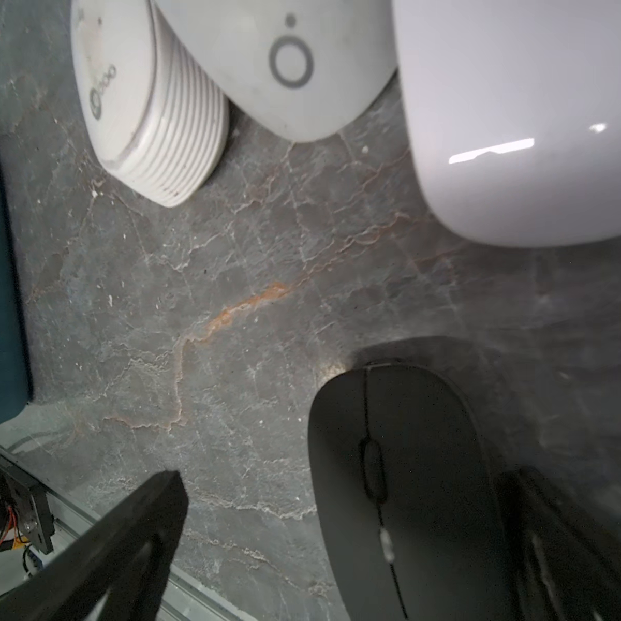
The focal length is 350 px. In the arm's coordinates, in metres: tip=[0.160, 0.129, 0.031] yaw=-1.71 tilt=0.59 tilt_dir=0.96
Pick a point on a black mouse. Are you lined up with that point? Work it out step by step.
Black mouse: at (394, 424)
Where the gripper would land: (359, 484)
Error right in the image ≈ 0.008 m
Error up in the image ≈ 0.019 m
Image right, in the arm's axes = (cos(yaw), sin(yaw)) = (cos(-1.71), sin(-1.71)) = (-0.139, -0.990)
Image up, in the arm's axes = (-sin(yaw), cos(yaw)) = (0.990, -0.139)
Move = error right · image right + error up · image up = 0.008 · (-0.139, -0.990) + 0.019 · (0.990, -0.139) = (0.018, -0.011) m
Target = tip + move = (0.160, 0.129) + (0.018, -0.011) = (0.178, 0.118) m
Length of the move = √(0.018² + (-0.011)²) = 0.021 m
Lined up (within 0.02 m)? 0.021 ≥ 0.02, so no
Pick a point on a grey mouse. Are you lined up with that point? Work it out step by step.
Grey mouse: at (280, 59)
Where the gripper would land: (359, 484)
Error right in the image ≈ -0.023 m
Error up in the image ≈ 0.108 m
Image right, in the arm's axes = (cos(yaw), sin(yaw)) = (cos(-1.71), sin(-1.71)) = (-0.139, -0.990)
Image up, in the arm's axes = (-sin(yaw), cos(yaw)) = (0.990, -0.139)
Move = error right · image right + error up · image up = -0.023 · (-0.139, -0.990) + 0.108 · (0.990, -0.139) = (0.110, 0.008) m
Target = tip + move = (0.160, 0.129) + (0.110, 0.008) = (0.270, 0.137) m
Length of the move = √(0.110² + 0.008²) = 0.110 m
Lined up (within 0.02 m)? 0.110 ≥ 0.02, so no
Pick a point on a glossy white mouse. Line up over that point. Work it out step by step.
Glossy white mouse: at (571, 119)
Where the gripper would land: (359, 484)
Error right in the image ≈ 0.042 m
Error up in the image ≈ 0.087 m
Image right, in the arm's axes = (cos(yaw), sin(yaw)) = (cos(-1.71), sin(-1.71)) = (-0.139, -0.990)
Image up, in the arm's axes = (-sin(yaw), cos(yaw)) = (0.990, -0.139)
Move = error right · image right + error up · image up = 0.042 · (-0.139, -0.990) + 0.087 · (0.990, -0.139) = (0.080, -0.054) m
Target = tip + move = (0.160, 0.129) + (0.080, -0.054) = (0.240, 0.075) m
Length of the move = √(0.080² + (-0.054)²) = 0.097 m
Already lined up (within 0.02 m)? 0.097 ≥ 0.02, so no
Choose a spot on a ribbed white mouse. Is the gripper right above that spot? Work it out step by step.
Ribbed white mouse: at (146, 107)
Where the gripper would land: (359, 484)
Error right in the image ≈ -0.076 m
Error up in the image ≈ 0.103 m
Image right, in the arm's axes = (cos(yaw), sin(yaw)) = (cos(-1.71), sin(-1.71)) = (-0.139, -0.990)
Image up, in the arm's axes = (-sin(yaw), cos(yaw)) = (0.990, -0.139)
Move = error right · image right + error up · image up = -0.076 · (-0.139, -0.990) + 0.103 · (0.990, -0.139) = (0.113, 0.061) m
Target = tip + move = (0.160, 0.129) + (0.113, 0.061) = (0.273, 0.190) m
Length of the move = √(0.113² + 0.061²) = 0.128 m
Lined up (within 0.02 m)? 0.128 ≥ 0.02, so no
